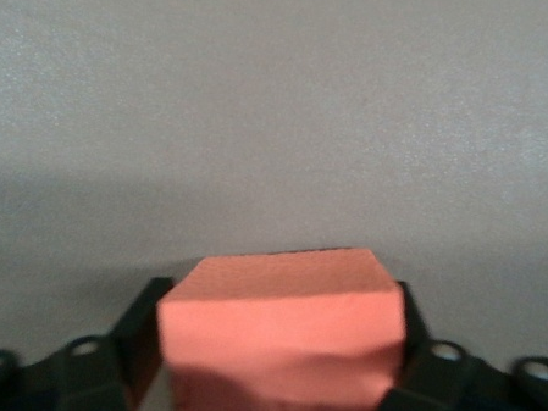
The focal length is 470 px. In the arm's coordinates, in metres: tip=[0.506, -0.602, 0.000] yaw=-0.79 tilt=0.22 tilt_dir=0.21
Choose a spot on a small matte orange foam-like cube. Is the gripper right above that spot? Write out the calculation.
Small matte orange foam-like cube: at (282, 339)
Going straight down, the gripper lands at: (279, 316)
Offset right in the image ≈ -0.001 m
Offset up in the image ≈ 0.008 m (measured in the arm's xy plane; from this camera angle, the point appears below the landing spot)
Image right, in the arm's axes = (cos(yaw), sin(yaw)) = (cos(-0.79), sin(-0.79)) = (0.704, -0.710)
Image up, in the arm's axes = (-sin(yaw), cos(yaw)) = (0.710, 0.704)
Move = offset right × image right + offset up × image up = -0.001 × (0.704, -0.710) + 0.008 × (0.710, 0.704) = (0.005, 0.006) m
New position = tip + move = (0.506, -0.602) + (0.005, 0.006) = (0.511, -0.596) m
Length of the move = √(0.005² + 0.006²) = 0.008 m
Lined up (within 0.02 m)? 0.008 < 0.02, so yes
